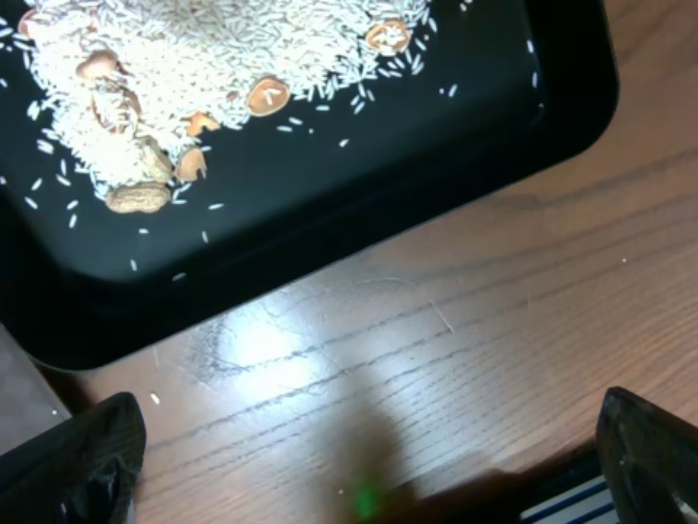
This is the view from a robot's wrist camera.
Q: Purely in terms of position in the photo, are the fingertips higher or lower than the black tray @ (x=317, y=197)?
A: lower
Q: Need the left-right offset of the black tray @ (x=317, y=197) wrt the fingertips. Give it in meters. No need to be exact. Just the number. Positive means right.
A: -0.02
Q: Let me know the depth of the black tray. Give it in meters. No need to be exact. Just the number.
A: 0.23
